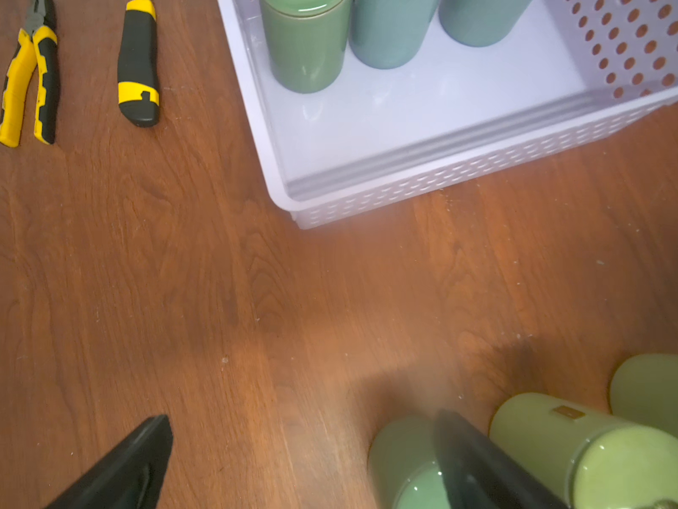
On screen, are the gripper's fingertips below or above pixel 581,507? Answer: above
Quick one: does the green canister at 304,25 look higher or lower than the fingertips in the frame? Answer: higher
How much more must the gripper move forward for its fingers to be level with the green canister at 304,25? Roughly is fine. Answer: about 22 cm
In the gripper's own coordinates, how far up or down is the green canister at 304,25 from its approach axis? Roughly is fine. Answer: up by 14 cm
